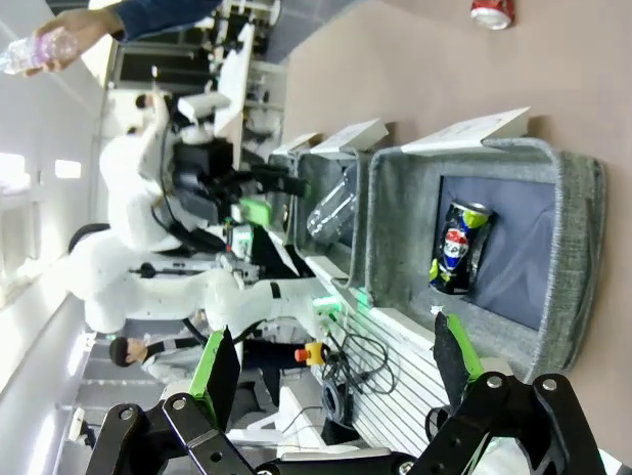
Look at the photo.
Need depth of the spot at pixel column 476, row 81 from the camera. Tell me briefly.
That's 428 millimeters.
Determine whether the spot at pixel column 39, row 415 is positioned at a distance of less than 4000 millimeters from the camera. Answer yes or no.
yes
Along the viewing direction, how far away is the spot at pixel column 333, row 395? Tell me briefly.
I'd estimate 999 millimeters.
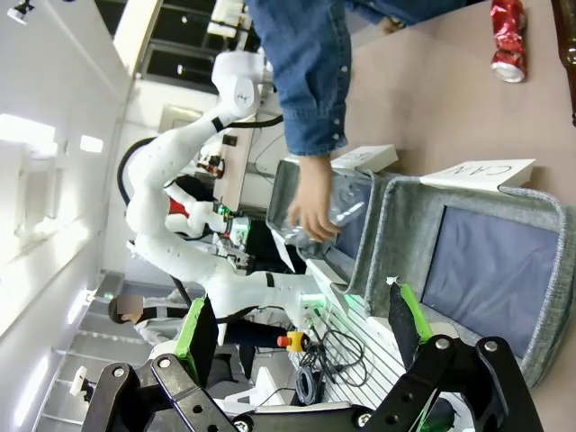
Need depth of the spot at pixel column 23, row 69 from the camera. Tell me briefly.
That's 1726 millimeters.
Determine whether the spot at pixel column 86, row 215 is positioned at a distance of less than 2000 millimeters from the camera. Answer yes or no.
no
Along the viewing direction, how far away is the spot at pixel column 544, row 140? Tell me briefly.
I'd estimate 311 millimeters.
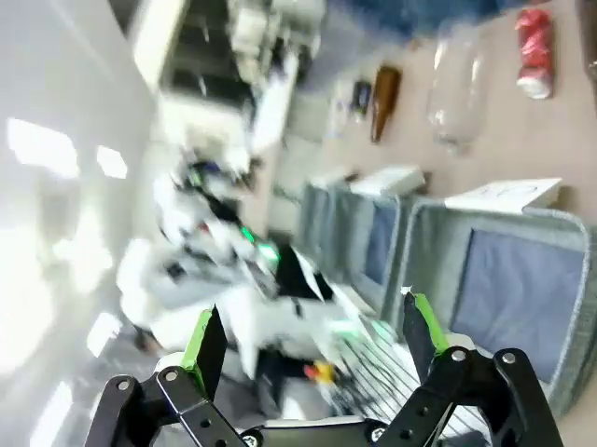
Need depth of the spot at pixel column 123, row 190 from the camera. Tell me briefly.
That's 4321 millimeters.
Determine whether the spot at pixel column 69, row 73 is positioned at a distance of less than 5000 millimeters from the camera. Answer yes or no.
yes
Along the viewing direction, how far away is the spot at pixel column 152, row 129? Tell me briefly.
I'd estimate 4734 millimeters.
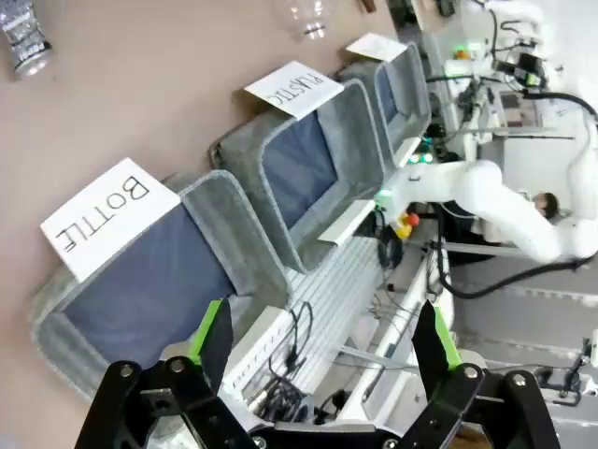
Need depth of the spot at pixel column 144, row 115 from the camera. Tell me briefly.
That's 374 millimeters.
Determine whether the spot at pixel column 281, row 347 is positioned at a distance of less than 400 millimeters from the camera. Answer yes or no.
no
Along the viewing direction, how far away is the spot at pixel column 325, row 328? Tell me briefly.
I'd estimate 918 millimeters.
